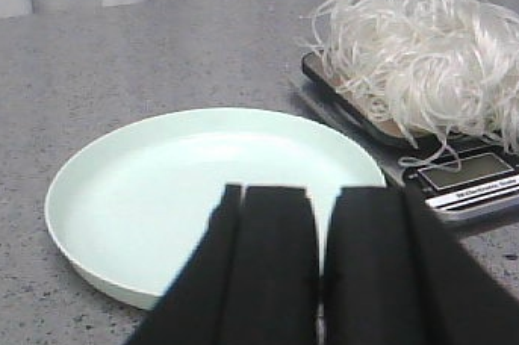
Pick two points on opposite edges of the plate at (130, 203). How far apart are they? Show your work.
Actual size ≈ 18.2 cm
Edge pixels: (54, 240), (364, 151)
Size in pixels = √((364 - 54)² + (240 - 151)²) = 323 px
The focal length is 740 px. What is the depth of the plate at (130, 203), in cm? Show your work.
Distance = focal length × actual size / size in pixels = 740 × 18.2 / 323 = 41.7 cm
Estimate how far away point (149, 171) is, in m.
0.454
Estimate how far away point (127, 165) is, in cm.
45.5
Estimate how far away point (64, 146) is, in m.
0.490
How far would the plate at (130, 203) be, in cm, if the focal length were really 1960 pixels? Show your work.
Distance = focal length × actual size / size in pixels = 1960 × 18.2 / 323 = 110.4 cm
